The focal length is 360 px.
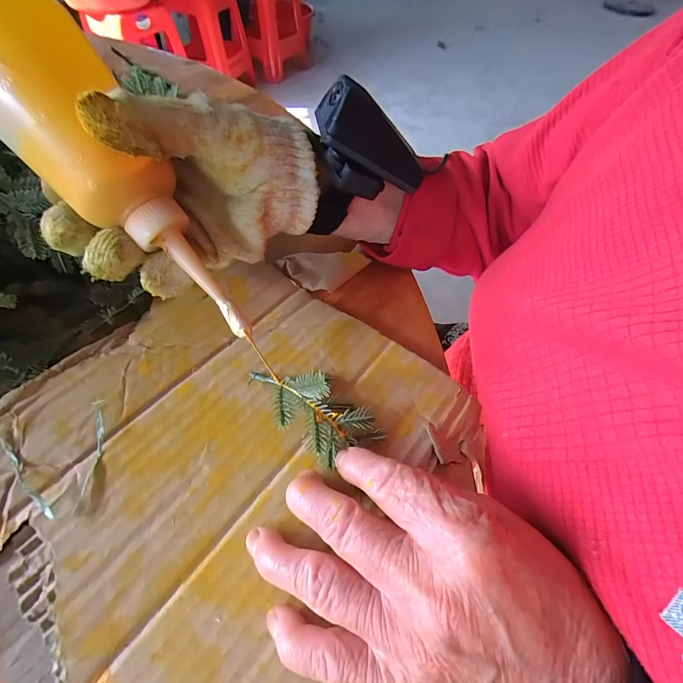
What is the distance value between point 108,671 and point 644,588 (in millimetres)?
199

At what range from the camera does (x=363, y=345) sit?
232 mm

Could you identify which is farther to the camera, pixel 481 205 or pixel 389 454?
pixel 481 205

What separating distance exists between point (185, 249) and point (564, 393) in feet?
0.662

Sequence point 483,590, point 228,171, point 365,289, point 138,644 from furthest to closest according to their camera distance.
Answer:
1. point 365,289
2. point 228,171
3. point 138,644
4. point 483,590

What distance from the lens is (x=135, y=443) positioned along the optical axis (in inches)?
7.40

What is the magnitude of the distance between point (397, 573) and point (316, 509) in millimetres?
39

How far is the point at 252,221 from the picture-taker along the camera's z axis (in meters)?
0.213

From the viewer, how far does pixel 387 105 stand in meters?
2.410

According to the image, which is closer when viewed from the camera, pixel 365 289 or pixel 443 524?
pixel 443 524

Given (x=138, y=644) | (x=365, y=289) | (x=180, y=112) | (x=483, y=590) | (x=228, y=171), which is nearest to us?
(x=483, y=590)

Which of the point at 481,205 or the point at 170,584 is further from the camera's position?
the point at 481,205

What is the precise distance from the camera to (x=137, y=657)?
14.4 centimetres

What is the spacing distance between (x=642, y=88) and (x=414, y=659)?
25.9cm

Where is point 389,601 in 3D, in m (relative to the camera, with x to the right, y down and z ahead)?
(0.017, 0.090, 0.125)

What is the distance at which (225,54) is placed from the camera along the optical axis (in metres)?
2.022

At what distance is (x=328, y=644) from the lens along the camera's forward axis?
0.131 m

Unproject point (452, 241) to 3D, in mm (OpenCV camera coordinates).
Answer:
(86, -77, 279)

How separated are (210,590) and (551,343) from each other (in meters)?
0.196

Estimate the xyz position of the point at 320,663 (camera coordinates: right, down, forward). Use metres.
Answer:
(-0.007, 0.114, 0.128)

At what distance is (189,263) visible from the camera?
192 mm

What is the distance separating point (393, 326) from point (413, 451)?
90 millimetres

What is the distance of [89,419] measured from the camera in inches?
7.51
